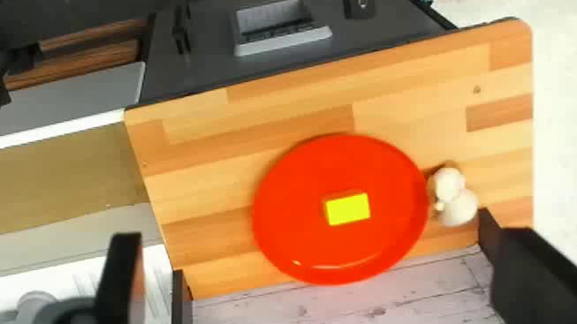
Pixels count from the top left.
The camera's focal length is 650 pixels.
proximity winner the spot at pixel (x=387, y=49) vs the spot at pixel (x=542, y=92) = The spot at pixel (x=387, y=49)
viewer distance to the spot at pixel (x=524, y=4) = 123.1 centimeters
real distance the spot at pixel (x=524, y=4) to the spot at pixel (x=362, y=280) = 72.0 centimeters
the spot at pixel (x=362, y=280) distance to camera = 74.8 centimeters
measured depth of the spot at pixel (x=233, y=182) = 68.4 centimeters
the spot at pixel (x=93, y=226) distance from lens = 79.1 centimeters
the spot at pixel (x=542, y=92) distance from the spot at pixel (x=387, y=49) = 76.9 centimeters
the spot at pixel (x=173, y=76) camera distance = 74.9 centimeters
